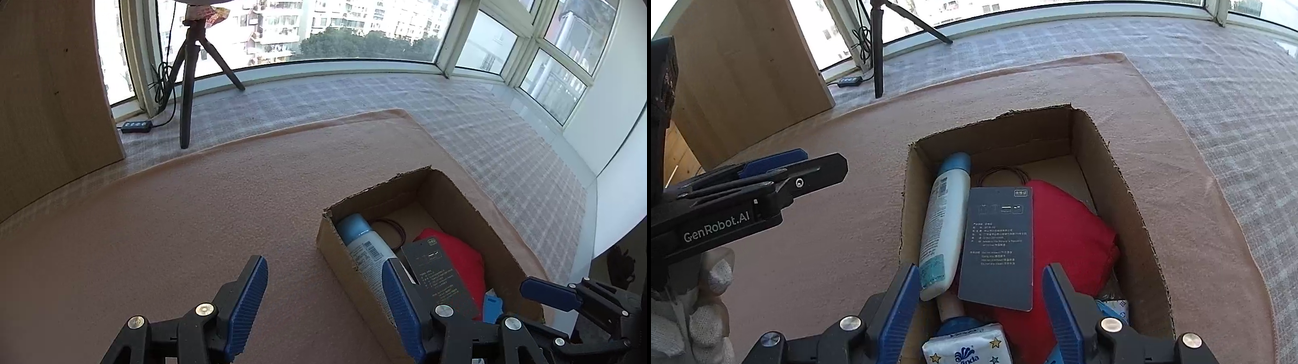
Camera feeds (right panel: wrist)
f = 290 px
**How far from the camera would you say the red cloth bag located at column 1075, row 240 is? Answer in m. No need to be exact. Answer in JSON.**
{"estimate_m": 0.20}

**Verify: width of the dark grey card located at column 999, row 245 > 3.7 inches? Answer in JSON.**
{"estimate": false}

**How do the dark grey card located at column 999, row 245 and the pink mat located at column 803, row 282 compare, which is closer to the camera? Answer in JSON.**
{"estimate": "dark grey card"}

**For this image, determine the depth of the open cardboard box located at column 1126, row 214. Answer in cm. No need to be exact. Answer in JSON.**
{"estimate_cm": 19}

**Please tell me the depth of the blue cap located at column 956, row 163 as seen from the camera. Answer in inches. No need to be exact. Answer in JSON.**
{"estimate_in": 10}

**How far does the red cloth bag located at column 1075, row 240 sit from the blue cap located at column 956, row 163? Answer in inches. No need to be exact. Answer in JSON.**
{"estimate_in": 5}

